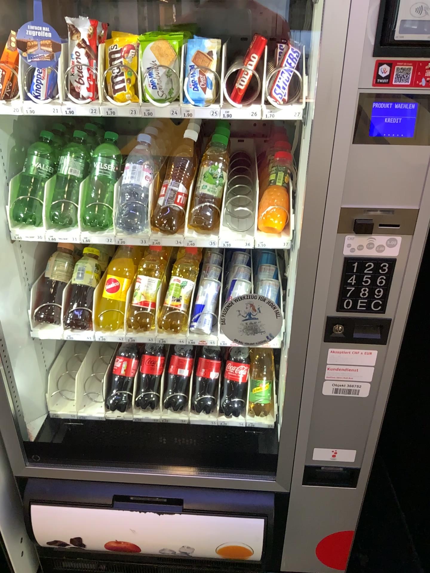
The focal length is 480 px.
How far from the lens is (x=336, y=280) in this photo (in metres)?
0.90

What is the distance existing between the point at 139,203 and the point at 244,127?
0.56m

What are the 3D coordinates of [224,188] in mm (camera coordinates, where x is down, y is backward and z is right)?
(-211, -1093, 23)

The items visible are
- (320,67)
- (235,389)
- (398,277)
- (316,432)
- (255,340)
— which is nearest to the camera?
(320,67)

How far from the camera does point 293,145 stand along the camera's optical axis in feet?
4.03

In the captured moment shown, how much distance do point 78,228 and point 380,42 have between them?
71cm

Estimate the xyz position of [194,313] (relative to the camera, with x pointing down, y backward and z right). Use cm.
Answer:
(8, -119, -5)

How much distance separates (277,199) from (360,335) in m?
0.36

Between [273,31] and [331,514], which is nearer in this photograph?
[273,31]

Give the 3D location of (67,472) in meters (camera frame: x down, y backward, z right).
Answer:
(0.48, -1.20, -0.37)

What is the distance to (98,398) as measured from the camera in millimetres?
1377

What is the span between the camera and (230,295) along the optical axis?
1.06 meters

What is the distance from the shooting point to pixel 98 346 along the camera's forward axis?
1402 millimetres

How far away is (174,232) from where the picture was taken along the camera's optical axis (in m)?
1.08

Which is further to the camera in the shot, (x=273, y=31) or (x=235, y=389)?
(x=235, y=389)

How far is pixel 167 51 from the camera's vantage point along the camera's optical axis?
912 mm

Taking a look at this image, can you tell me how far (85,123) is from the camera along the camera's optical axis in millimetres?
1281

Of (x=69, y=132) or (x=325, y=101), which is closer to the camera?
(x=325, y=101)

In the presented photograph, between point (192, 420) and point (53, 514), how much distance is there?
0.41 m

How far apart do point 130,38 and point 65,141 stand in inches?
13.8

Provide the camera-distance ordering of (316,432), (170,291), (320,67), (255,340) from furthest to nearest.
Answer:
(170,291)
(316,432)
(255,340)
(320,67)

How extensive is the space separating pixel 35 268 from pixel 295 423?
2.43 ft

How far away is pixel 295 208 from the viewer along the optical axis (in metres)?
1.05
